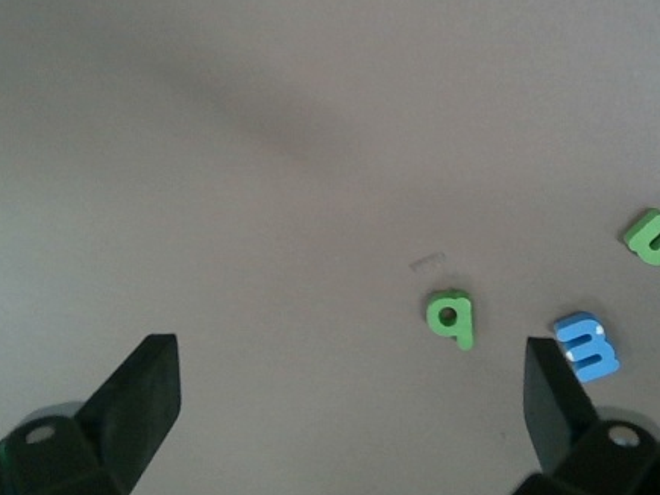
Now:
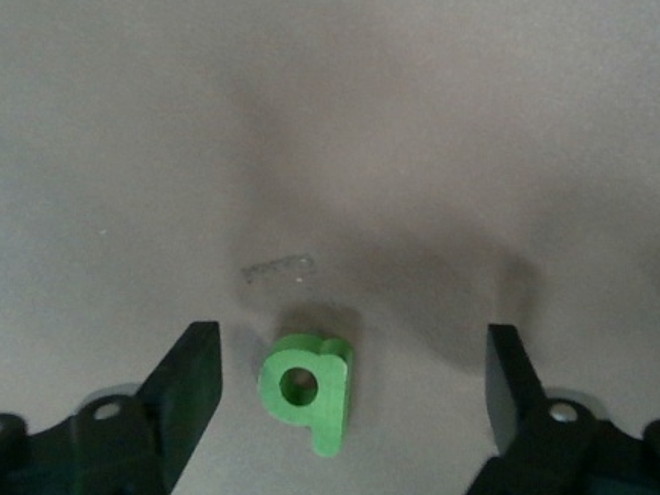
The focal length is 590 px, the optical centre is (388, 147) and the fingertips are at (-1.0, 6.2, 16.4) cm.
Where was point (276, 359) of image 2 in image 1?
[435, 304]
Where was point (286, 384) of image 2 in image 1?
[441, 317]
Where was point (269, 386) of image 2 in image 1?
[433, 318]
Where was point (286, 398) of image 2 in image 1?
[442, 323]
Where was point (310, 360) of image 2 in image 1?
[451, 302]
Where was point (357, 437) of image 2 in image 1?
[480, 338]
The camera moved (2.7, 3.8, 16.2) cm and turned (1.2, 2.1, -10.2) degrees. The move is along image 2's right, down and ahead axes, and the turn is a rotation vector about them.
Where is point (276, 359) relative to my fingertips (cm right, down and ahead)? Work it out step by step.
Same point in image 1: (435, 304)
Lens distortion: small
With the camera's turn undone = (435, 304) rotated by (-1.2, -2.1, 10.2) degrees = (384, 321)
Shift in x = 384 - 276 = 108 px
Pixels from centre = 384 - 388 = -4 px
Depth = (focal length · move right - pixels from centre · move ahead) / shift = (590 · 2.7 - (-4) · 16.2) / 108 = (1593 - (-64.8)) / 108 = 1657.8 / 108 = 15.3 cm
Right of the camera = (x - centre x) · depth / focal length = (276 - 388) · 15.3 / 590 = -2.9 cm
Down from the camera = (y - centre y) · depth / focal length = (359 - 147) · 15.3 / 590 = 5.5 cm
Offset = (right, down, depth) - fingertips = (-2.9, 5.5, 15.3) - (-1.0, 6.2, 16.4) = (-1.9, -0.7, -1.1) cm
Between the fingers? yes
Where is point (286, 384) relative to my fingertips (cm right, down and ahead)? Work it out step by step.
Same point in image 1: (441, 317)
Lens distortion: small
With the camera's turn undone = (441, 317) rotated by (-1.2, -2.1, 10.2) degrees = (387, 335)
Shift in x = 387 - 286 = 101 px
Pixels from centre = 387 - 388 = -1 px
Depth = (focal length · move right - pixels from centre · move ahead) / shift = (590 · 2.7 - (-1) · 16.2) / 101 = (1593 - (-16.2)) / 101 = 1609.2 / 101 = 15.9 cm
Right of the camera = (x - centre x) · depth / focal length = (286 - 388) · 15.9 / 590 = -2.7 cm
Down from the camera = (y - centre y) · depth / focal length = (384 - 147) · 15.9 / 590 = 6.4 cm
Offset = (right, down, depth) - fingertips = (-2.7, 6.4, 15.9) - (-1.0, 6.2, 16.4) = (-1.7, 0.2, -0.5) cm
Between the fingers? yes
